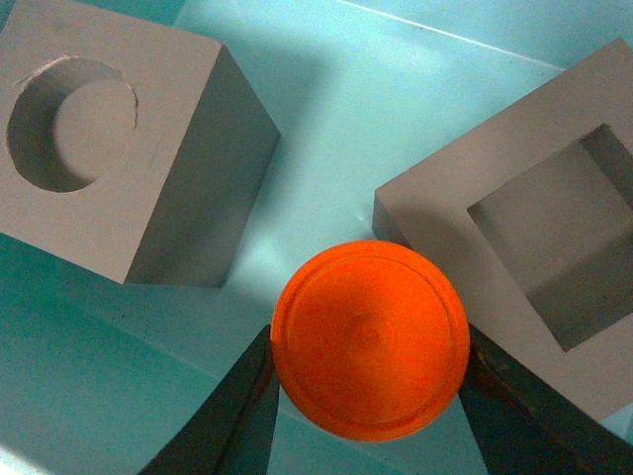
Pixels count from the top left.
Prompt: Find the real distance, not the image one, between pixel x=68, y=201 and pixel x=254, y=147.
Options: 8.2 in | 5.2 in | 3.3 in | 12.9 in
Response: 3.3 in

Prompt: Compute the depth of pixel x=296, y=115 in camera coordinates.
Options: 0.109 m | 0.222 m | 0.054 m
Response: 0.222 m

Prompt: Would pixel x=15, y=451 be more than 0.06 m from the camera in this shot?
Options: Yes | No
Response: Yes

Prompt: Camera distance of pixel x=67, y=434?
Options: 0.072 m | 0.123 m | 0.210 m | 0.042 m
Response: 0.123 m

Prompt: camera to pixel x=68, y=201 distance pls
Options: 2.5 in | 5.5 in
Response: 5.5 in

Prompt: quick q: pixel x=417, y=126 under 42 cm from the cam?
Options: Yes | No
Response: Yes

